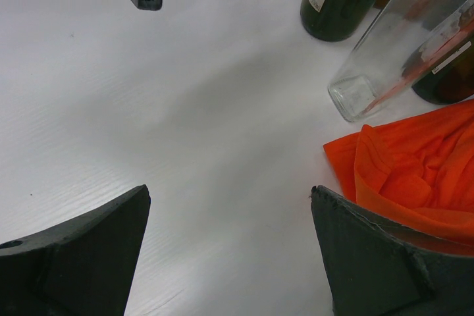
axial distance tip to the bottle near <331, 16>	22.5cm
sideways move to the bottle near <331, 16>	10.7cm right
